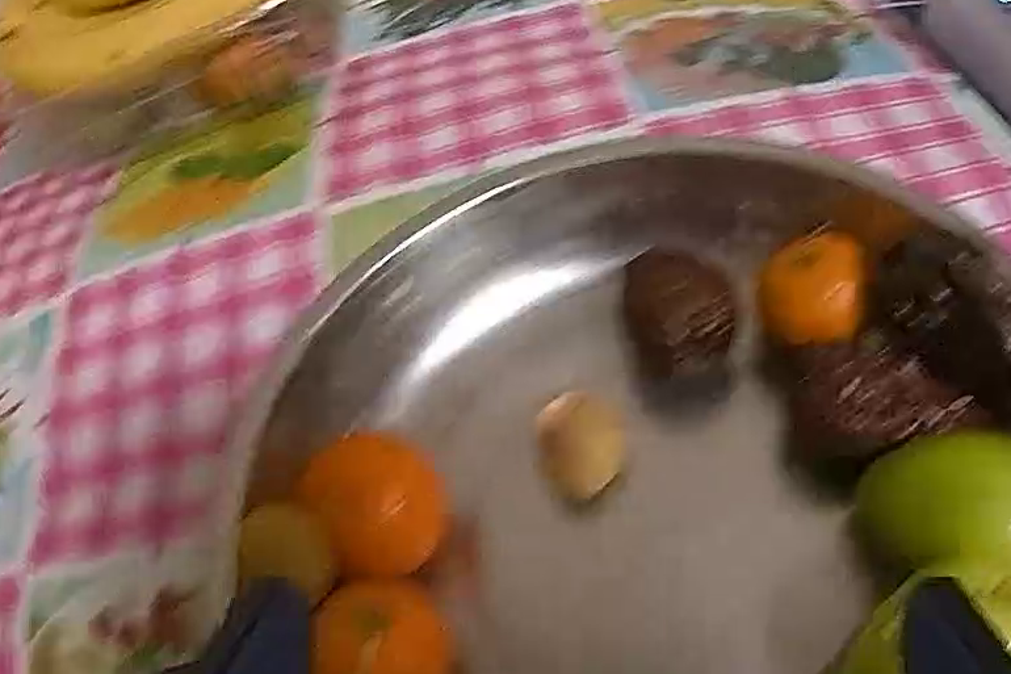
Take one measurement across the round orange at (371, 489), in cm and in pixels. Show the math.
Actual span ≈ 4.0 cm
Edges: (342, 436), (417, 573)
Apparent span = √((417 - 342)² + (573 - 436)²) = 156 px
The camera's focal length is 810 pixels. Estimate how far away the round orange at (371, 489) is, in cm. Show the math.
Distance from the camera = focal length × actual span / apparent span = 810 × 4.0 / 156 = 20.8 cm
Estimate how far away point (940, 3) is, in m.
0.305
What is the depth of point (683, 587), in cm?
20.2
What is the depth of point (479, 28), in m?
0.367
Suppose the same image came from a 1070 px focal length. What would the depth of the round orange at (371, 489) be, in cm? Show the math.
Distance from the camera = focal length × actual span / apparent span = 1070 × 4.0 / 156 = 27.4 cm
